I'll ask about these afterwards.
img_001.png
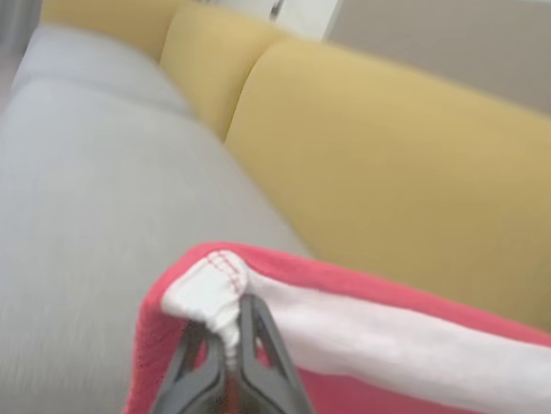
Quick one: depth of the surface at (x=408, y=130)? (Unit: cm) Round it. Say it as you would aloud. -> Seventy-eight centimetres.
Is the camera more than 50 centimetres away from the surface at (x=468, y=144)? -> Yes.
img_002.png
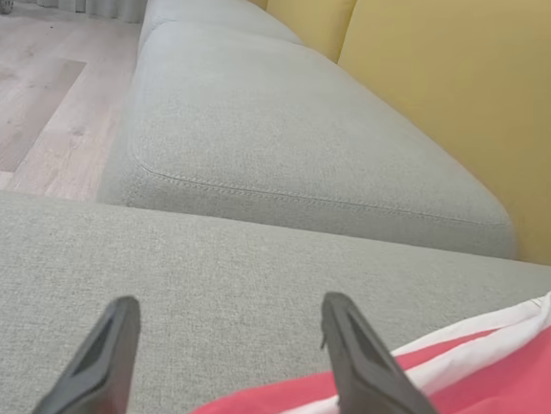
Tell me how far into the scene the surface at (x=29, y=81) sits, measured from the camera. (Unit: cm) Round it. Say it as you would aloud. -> One hundred seventy-four centimetres.
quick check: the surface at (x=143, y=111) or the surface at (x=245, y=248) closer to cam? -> The surface at (x=245, y=248).
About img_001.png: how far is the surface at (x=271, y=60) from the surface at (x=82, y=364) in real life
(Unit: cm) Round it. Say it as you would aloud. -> One hundred seven centimetres.
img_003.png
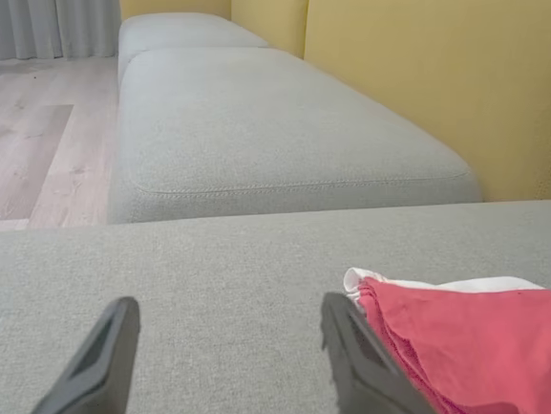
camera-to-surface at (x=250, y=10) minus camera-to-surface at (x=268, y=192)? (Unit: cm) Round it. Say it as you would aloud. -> One hundred sixty-one centimetres.
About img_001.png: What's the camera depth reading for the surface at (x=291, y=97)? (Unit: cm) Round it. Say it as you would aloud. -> One hundred fifteen centimetres.
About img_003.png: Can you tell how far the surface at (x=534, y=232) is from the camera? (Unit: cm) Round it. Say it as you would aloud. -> Forty-seven centimetres.
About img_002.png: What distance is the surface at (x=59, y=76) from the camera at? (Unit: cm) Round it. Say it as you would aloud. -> One hundred eighty-eight centimetres.
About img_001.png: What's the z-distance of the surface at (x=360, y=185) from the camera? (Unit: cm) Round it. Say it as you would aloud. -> Eighty-three centimetres.
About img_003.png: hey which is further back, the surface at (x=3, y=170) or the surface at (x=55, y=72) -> The surface at (x=55, y=72).
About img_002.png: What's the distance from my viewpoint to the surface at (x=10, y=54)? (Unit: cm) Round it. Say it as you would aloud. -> Two hundred one centimetres.
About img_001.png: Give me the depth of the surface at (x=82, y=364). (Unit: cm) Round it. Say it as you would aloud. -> Thirty-nine centimetres.
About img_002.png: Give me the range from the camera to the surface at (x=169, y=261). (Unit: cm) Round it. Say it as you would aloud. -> Thirty-one centimetres.
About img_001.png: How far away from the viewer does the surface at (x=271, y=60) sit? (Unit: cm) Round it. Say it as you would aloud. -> One hundred thirty-one centimetres.
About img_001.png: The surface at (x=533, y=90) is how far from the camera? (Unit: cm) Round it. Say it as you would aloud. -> Ninety-eight centimetres.
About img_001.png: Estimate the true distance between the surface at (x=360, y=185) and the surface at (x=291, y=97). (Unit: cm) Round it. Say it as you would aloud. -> Forty centimetres.
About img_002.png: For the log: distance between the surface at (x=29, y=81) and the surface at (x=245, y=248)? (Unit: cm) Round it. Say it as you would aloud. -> One hundred seventy-four centimetres.
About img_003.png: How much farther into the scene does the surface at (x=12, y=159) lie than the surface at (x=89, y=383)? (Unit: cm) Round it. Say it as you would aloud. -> One hundred fifty-two centimetres.
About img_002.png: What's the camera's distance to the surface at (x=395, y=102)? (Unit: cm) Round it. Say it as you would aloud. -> One hundred sixteen centimetres.
